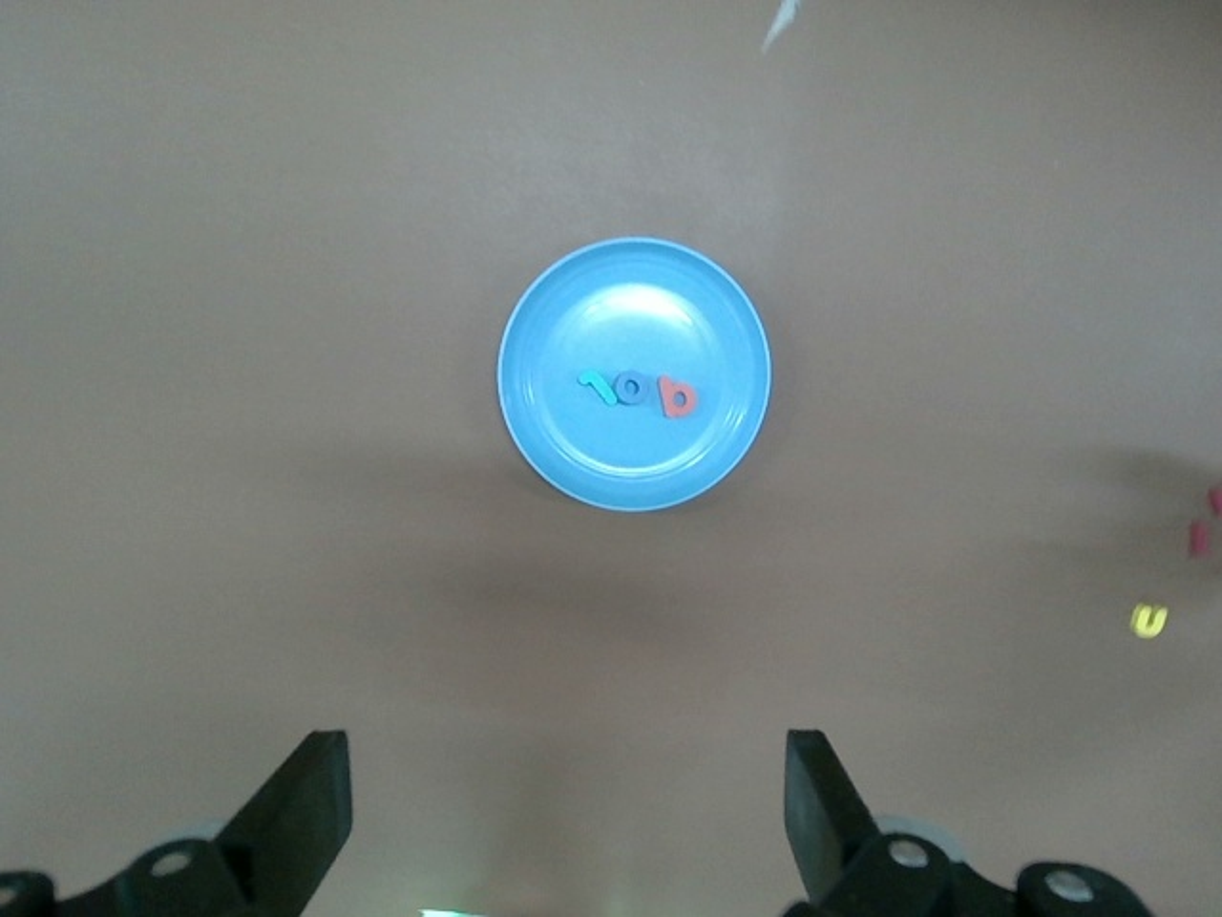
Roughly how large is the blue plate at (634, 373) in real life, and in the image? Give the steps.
Real span ≈ 19.8 cm
Edges: (634, 239), (634, 511)
Span in pixels = 511 − 239 = 272 px
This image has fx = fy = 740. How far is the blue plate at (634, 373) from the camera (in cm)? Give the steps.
Depth = focal length × real span / span in pixels = 740 × 19.8 / 272 = 53.9 cm
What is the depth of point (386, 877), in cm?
63.8
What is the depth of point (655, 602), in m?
0.596
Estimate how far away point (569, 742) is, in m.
0.618
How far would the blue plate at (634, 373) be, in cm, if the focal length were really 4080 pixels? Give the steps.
Depth = focal length × real span / span in pixels = 4080 × 19.8 / 272 = 297.0 cm
